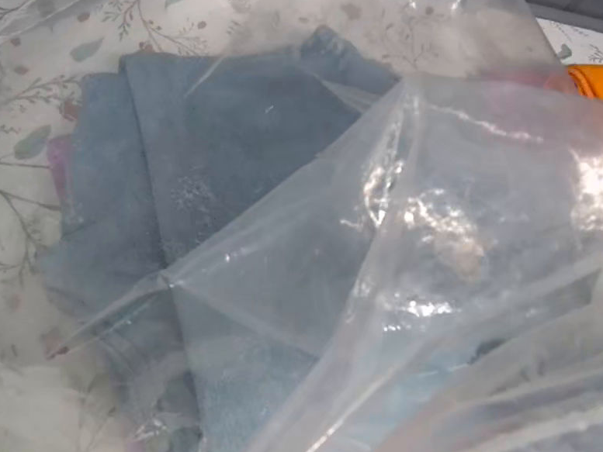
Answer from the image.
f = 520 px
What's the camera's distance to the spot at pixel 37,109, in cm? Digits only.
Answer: 32.4
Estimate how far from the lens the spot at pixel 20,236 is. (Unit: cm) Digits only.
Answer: 28.4
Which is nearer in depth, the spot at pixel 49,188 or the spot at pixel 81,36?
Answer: spot at pixel 49,188
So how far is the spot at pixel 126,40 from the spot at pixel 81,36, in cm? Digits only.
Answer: 3.0
